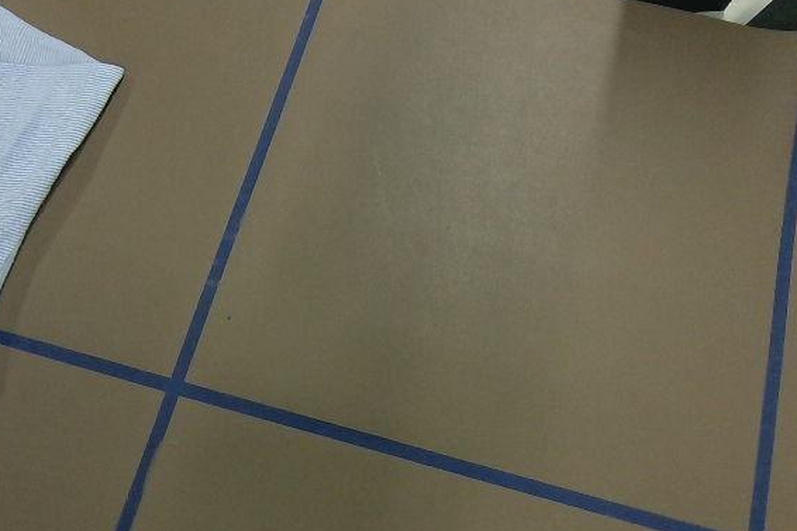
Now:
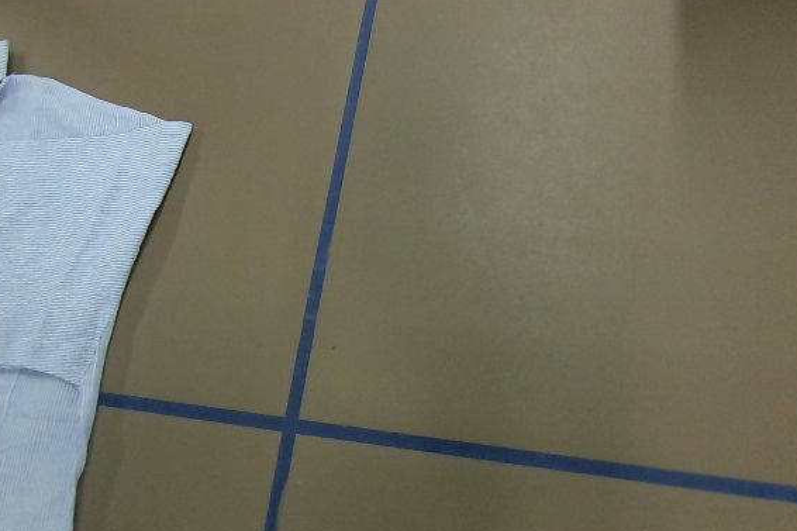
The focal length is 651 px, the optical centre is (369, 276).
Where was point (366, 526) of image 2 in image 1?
[233, 492]
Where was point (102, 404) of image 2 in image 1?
out of view
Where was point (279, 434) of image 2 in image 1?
[162, 394]
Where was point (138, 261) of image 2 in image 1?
[47, 201]
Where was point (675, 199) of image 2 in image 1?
[576, 224]
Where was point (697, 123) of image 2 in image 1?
[611, 154]
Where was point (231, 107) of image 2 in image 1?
[166, 59]
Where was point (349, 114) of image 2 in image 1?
[284, 87]
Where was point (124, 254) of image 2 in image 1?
[33, 192]
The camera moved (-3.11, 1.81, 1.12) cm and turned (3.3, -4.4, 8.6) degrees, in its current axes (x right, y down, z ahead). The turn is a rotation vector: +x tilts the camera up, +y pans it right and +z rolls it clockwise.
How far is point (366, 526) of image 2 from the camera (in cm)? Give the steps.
Same point in image 1: (233, 492)
Lens distortion: small
With the camera's turn undone = (233, 492) rotated by (-3.3, 4.4, -8.6) degrees = (319, 546)
Shift in x = 319 - 366 = -47 px
Pixels from centre = 319 - 369 = -50 px
Depth = (focal length * move right - pixels from centre * move ahead) / shift = (651 * (-3.11) - (-50) * 1.12) / (-47) = (-2024.61 - (-56)) / (-47) = -1968.61 / (-47) = 41.9 cm
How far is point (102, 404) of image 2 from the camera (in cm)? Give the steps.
Same point in image 1: out of view, so can't triangulate
Depth by eye ~ 46.7 cm
